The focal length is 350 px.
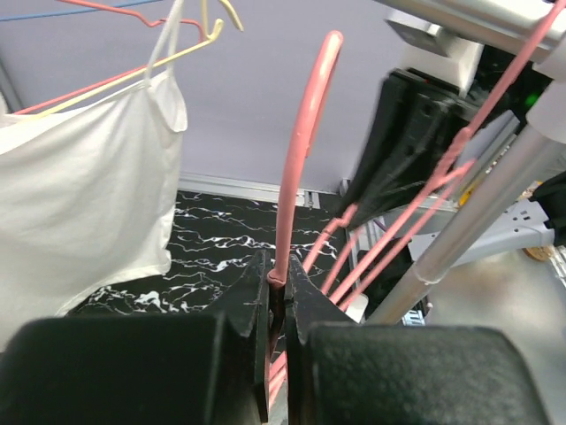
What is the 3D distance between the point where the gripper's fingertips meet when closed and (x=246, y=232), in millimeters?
578

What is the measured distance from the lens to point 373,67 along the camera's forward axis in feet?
2.13

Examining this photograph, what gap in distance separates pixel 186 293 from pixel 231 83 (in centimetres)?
41.1

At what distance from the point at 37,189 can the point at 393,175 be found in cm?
35.5

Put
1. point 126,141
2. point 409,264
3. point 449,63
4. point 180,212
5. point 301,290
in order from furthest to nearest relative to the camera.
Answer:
1. point 180,212
2. point 409,264
3. point 126,141
4. point 449,63
5. point 301,290

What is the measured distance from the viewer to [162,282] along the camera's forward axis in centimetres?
62.2

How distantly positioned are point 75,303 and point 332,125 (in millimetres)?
594

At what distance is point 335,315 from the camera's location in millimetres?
82

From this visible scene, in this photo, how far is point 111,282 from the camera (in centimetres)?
60.1

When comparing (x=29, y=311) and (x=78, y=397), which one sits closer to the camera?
(x=78, y=397)

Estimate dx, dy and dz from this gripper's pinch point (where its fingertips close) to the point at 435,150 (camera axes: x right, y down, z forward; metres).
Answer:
(0.119, -0.070, 0.116)

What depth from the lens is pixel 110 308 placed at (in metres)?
0.58

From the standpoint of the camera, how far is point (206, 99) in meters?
0.71

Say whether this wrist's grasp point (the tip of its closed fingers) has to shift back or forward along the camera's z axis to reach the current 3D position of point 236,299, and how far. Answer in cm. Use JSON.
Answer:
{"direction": "back", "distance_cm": 5.8}

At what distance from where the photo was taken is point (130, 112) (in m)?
0.39

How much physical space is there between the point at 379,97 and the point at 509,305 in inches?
26.15

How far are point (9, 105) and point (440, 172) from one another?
2.673ft

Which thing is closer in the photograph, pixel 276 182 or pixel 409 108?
pixel 409 108

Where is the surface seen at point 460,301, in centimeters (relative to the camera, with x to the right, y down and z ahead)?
(36.3, 17.6, 70.5)

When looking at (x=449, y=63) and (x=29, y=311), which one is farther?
(x=29, y=311)

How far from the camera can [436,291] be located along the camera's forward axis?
2.332ft

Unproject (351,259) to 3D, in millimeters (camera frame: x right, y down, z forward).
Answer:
(142, 93, 728)

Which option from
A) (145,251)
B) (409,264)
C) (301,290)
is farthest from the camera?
(145,251)

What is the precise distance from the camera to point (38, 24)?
59.5 centimetres

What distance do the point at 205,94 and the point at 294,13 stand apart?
23.4 centimetres

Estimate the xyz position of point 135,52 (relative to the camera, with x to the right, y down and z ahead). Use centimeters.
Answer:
(-27.5, -30.2, 63.3)

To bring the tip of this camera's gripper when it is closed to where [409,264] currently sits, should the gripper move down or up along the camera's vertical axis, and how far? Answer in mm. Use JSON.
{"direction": "down", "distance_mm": 59}
